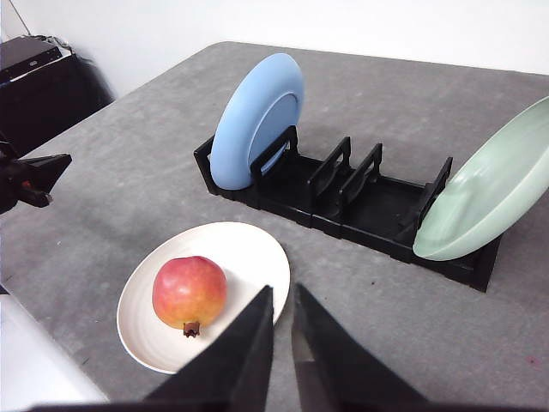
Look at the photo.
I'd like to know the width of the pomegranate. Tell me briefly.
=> My estimate is 7.9 centimetres.
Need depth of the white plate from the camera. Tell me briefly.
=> The depth is 48.3 centimetres.
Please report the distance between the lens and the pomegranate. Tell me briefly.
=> Somewhere near 39.7 centimetres.
